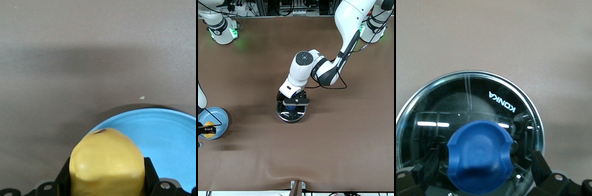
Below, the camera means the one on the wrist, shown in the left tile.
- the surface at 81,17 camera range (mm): 230
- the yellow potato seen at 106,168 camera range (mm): 128
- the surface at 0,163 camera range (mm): 288
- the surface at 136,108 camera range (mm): 237
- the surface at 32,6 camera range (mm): 239
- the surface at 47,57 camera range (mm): 247
